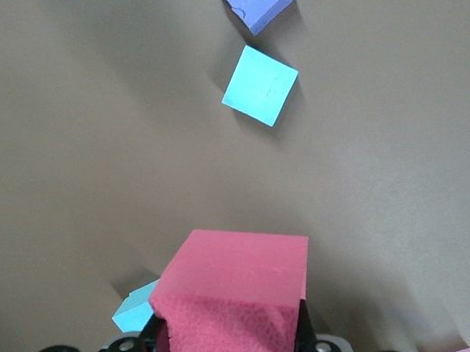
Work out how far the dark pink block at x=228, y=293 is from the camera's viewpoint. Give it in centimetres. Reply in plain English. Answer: The camera is 12.8 cm from the dark pink block at x=228, y=293.
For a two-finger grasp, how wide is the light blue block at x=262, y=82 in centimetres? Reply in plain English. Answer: It measures about 5.8 cm.
